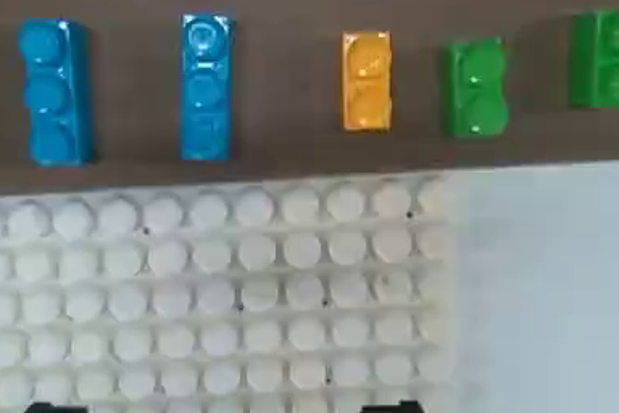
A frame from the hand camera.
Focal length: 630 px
Reading across the image the way English is read, which one comes later, the green block at (608, 73) or the orange block at (365, 49)?
[A] the green block
[B] the orange block
[A]
If this photo were flipped horizontally, which side of the green block at (608, 73) would the orange block at (365, 49) appear on, left or right?
[A] right
[B] left
[A]
If the photo is revealed on screen with an upward wipe, which of the white baseplate at (224, 323) or the orange block at (365, 49) shows up first?
[A] the white baseplate
[B] the orange block
[A]
